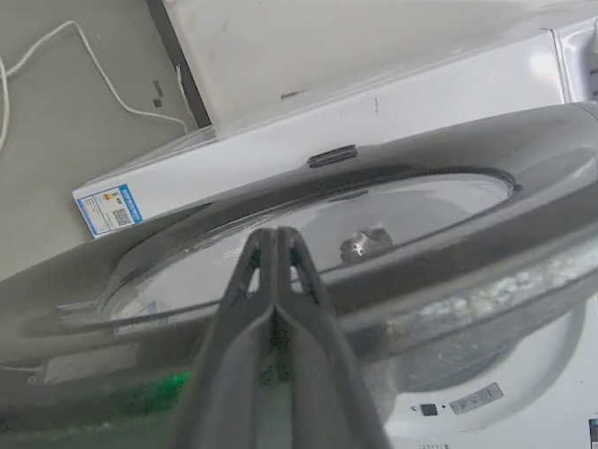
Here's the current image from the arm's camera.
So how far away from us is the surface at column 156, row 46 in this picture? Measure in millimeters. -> 1041
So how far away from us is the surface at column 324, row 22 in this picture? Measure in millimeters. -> 1029
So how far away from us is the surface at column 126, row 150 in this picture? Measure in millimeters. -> 870
